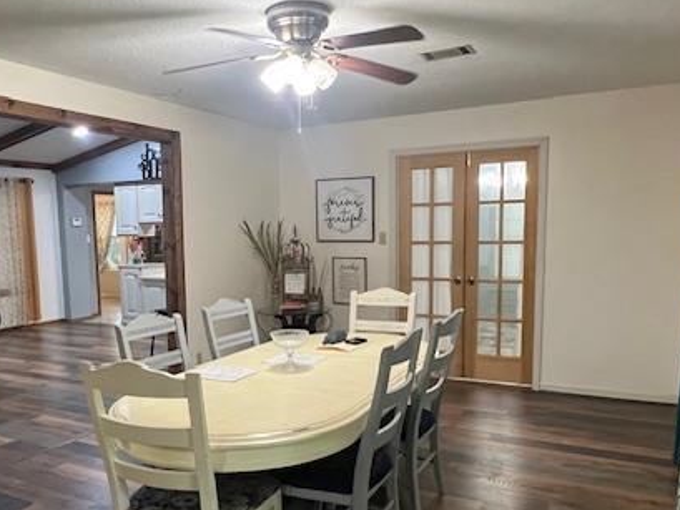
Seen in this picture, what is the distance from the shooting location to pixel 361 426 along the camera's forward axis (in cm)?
200

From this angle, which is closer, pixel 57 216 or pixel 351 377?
pixel 351 377

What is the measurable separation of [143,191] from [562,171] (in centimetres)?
541

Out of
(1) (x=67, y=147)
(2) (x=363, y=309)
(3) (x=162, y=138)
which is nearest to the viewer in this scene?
(3) (x=162, y=138)

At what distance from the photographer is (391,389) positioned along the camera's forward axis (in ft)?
7.14

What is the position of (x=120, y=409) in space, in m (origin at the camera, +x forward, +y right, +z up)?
(1.99, -0.79, -0.55)

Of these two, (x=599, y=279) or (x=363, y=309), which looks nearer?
(x=599, y=279)

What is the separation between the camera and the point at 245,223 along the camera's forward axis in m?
5.25

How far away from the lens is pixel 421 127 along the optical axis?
5.17 metres

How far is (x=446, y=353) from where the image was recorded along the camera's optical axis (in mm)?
2794

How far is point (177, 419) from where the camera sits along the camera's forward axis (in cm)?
189

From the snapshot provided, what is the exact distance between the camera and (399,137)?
525 cm

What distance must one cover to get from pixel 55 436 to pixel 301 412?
2.59 metres

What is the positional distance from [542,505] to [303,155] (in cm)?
386

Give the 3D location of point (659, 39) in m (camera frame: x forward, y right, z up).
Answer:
(3.29, 1.68, 1.13)

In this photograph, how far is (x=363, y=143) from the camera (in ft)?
17.8

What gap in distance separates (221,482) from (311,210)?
387cm

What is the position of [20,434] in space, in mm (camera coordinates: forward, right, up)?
(3737, -2186, -1228)

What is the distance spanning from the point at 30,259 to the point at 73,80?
16.7ft

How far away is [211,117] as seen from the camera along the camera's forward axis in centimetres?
486

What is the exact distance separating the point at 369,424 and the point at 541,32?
2.22 metres

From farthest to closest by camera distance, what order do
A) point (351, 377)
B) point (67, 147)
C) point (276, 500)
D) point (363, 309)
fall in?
point (67, 147) > point (363, 309) > point (351, 377) > point (276, 500)

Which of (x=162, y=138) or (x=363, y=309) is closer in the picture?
(x=162, y=138)
